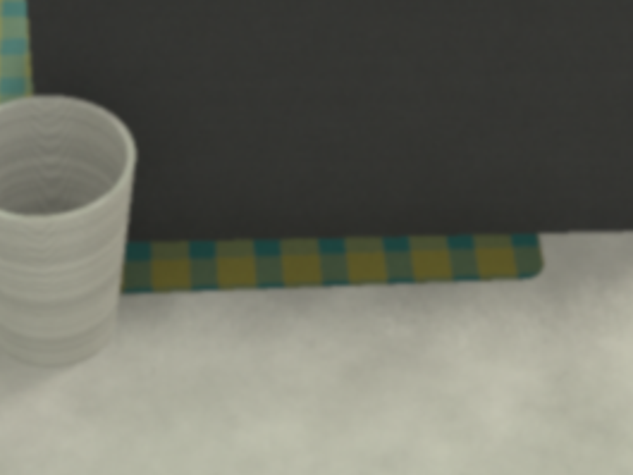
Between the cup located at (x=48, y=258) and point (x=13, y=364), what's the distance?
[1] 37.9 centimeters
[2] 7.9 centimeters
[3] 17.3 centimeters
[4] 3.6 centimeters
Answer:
[2]
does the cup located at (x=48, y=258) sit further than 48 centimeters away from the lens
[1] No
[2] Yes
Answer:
[2]
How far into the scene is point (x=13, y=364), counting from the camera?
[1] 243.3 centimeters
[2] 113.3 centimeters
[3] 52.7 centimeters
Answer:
[2]
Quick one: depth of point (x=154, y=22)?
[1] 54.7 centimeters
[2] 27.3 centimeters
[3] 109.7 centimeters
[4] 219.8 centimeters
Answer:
[3]
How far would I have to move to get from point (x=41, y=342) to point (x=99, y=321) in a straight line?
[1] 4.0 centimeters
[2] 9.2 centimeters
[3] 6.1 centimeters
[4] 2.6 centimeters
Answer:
[4]
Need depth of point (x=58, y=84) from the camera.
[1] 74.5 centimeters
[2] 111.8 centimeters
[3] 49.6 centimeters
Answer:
[2]
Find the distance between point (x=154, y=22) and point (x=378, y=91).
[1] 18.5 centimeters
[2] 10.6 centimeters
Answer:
[2]
